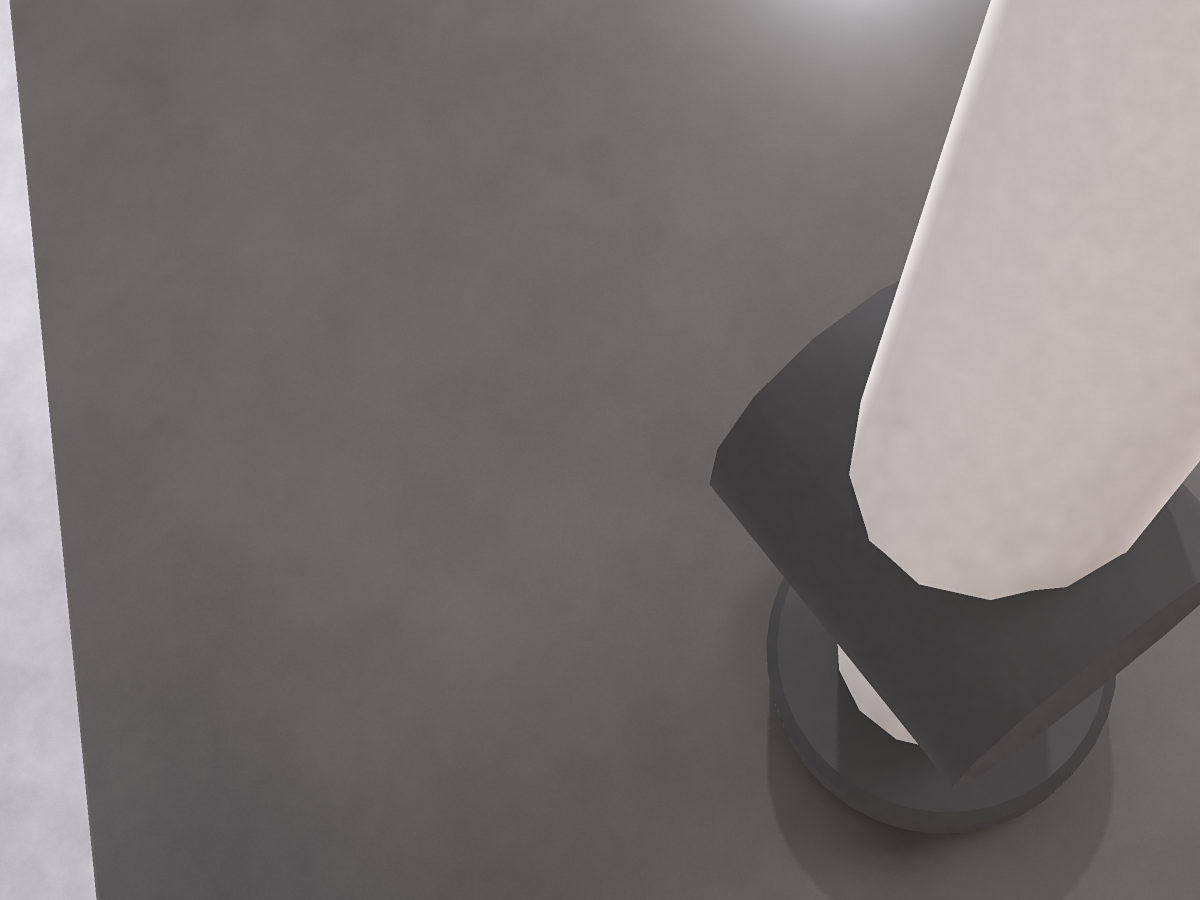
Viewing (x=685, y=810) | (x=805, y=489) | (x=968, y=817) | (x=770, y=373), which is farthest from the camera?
(x=770, y=373)

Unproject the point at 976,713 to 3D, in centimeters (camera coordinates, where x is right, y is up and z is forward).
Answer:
(8.5, -6.0, 35.7)

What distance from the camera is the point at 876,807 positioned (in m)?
0.530

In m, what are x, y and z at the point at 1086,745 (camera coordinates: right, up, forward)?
(0.162, -0.099, 0.526)

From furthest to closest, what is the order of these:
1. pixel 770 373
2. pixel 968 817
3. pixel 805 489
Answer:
pixel 770 373 → pixel 968 817 → pixel 805 489

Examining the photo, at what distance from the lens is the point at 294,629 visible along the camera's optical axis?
0.617 metres

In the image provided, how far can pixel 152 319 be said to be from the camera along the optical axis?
0.673 metres

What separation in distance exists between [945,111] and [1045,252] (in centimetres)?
42.5

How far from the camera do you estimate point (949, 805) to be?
1.720 ft

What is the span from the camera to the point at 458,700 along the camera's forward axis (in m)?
0.598

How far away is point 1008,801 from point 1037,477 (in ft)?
0.838

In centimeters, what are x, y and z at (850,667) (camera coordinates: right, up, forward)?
(7.9, -6.9, 50.0)

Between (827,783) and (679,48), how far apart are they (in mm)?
320

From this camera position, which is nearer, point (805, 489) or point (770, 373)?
point (805, 489)

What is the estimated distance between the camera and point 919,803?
20.71 inches

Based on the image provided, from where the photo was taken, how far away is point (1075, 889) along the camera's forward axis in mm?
542

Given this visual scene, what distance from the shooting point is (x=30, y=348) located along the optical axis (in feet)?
4.634

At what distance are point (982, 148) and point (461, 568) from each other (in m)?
0.396

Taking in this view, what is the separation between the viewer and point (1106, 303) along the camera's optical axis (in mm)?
244

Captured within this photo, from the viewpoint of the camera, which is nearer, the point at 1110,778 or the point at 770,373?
the point at 1110,778

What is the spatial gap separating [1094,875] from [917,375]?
30.7 cm

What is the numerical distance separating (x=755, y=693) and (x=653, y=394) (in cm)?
12.6

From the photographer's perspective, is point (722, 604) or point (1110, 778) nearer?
point (1110, 778)
